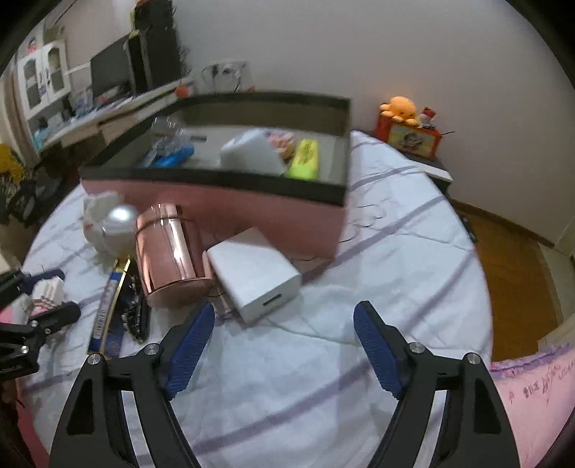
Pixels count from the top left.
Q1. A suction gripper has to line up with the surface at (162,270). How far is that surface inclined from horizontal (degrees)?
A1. 18 deg

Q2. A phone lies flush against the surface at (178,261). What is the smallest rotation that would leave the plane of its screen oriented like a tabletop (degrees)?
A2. 27 deg

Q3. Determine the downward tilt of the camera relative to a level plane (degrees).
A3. 48 deg

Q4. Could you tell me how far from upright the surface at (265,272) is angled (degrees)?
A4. 87 deg

